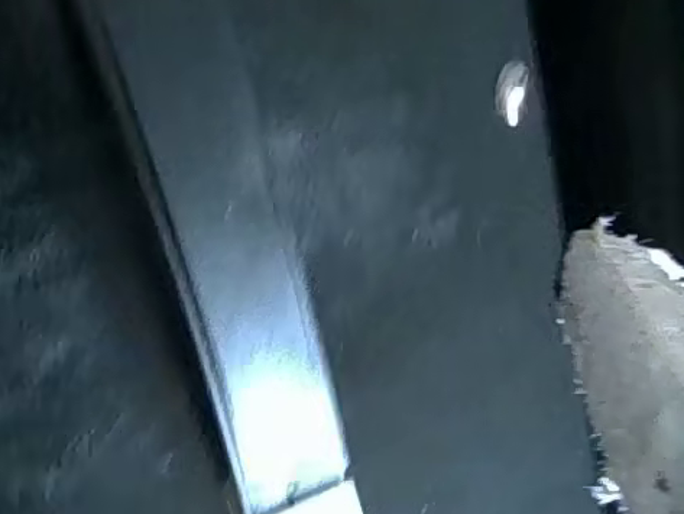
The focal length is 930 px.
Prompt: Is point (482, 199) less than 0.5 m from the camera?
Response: yes

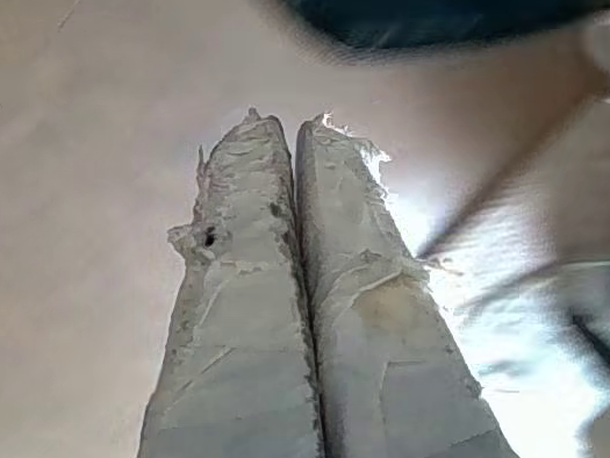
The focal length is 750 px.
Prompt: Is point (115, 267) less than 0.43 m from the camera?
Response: no

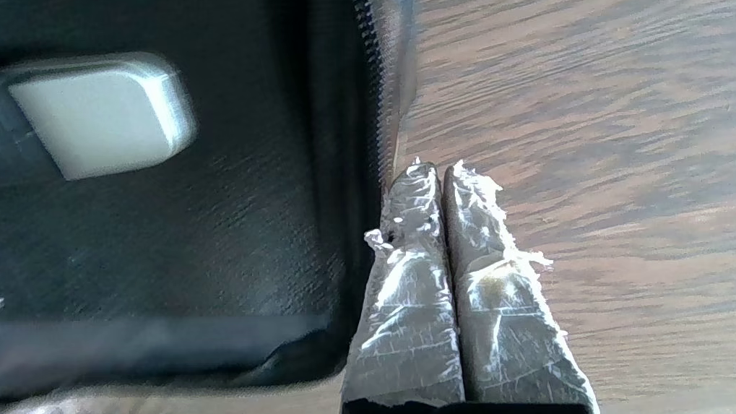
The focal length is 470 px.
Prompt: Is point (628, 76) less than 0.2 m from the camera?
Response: no

